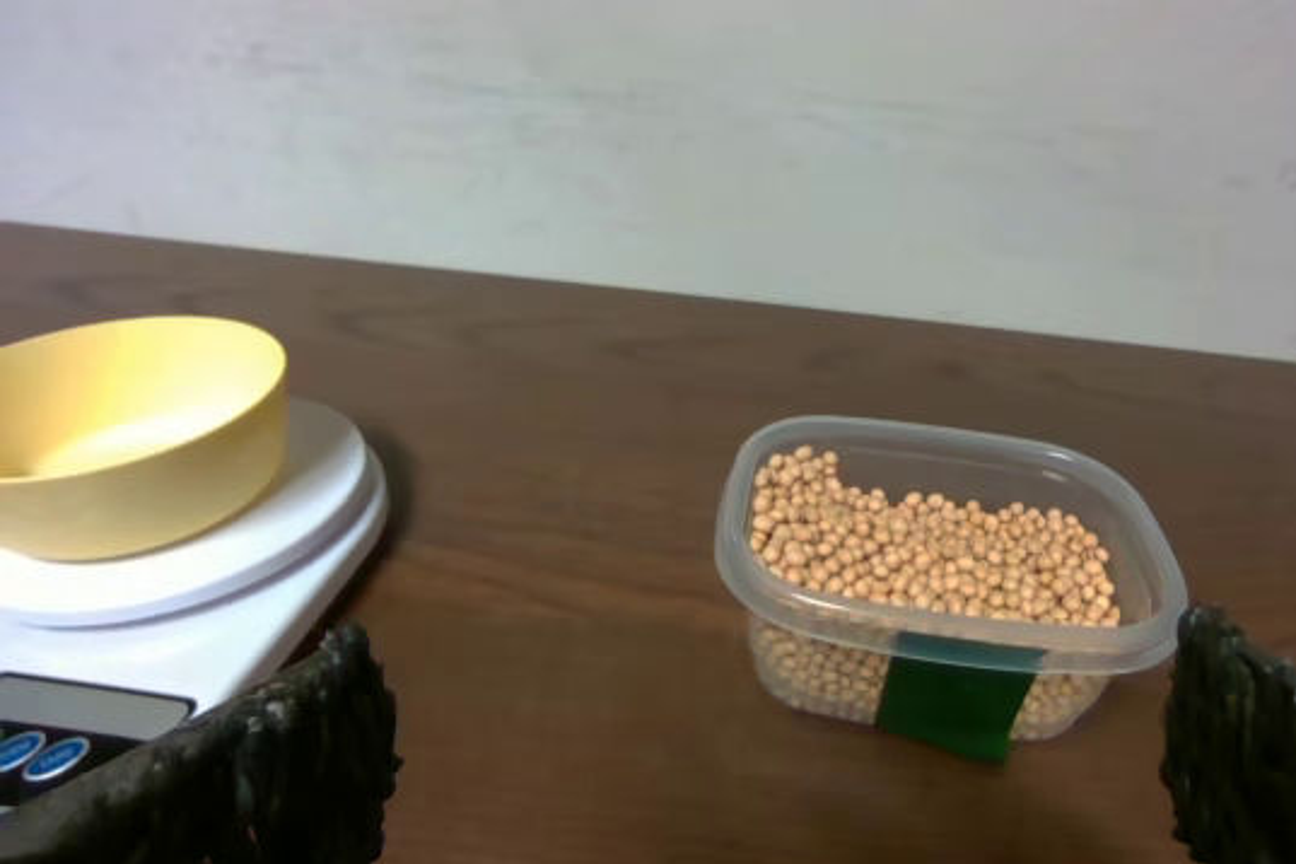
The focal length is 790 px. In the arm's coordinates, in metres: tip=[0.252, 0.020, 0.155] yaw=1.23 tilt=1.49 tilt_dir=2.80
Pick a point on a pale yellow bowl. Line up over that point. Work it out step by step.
Pale yellow bowl: at (126, 428)
Where the gripper would land: below the image
Offset right in the image ≈ -0.272 m
Offset up in the image ≈ 0.222 m
Image right, in the arm's axes = (cos(yaw), sin(yaw)) = (cos(1.23), sin(1.23)) = (0.334, 0.942)
Image up, in the arm's axes = (-sin(yaw), cos(yaw)) = (-0.942, 0.334)
Move = offset right · image right + offset up · image up = -0.272 · (0.334, 0.942) + 0.222 · (-0.942, 0.334) = (-0.300, -0.182) m
Target = tip + move = (0.252, 0.020) + (-0.300, -0.182) = (-0.048, -0.162) m
Length of the move = √((-0.300)² + (-0.182)²) = 0.351 m
Lined up before moving (within 0.02 m)? 0.351 ≥ 0.02, so no
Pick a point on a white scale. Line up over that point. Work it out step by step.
White scale: at (146, 652)
Where the gripper would land: below the image
Offset right in the image ≈ -0.206 m
Offset up in the image ≈ 0.125 m
Image right, in the arm's axes = (cos(yaw), sin(yaw)) = (cos(1.23), sin(1.23)) = (0.334, 0.942)
Image up, in the arm's axes = (-sin(yaw), cos(yaw)) = (-0.942, 0.334)
Move = offset right · image right + offset up · image up = -0.206 · (0.334, 0.942) + 0.125 · (-0.942, 0.334) = (-0.187, -0.152) m
Target = tip + move = (0.252, 0.020) + (-0.187, -0.152) = (0.065, -0.132) m
Length of the move = √((-0.187)² + (-0.152)²) = 0.241 m
Lined up before moving (within 0.02 m)? 0.241 ≥ 0.02, so no
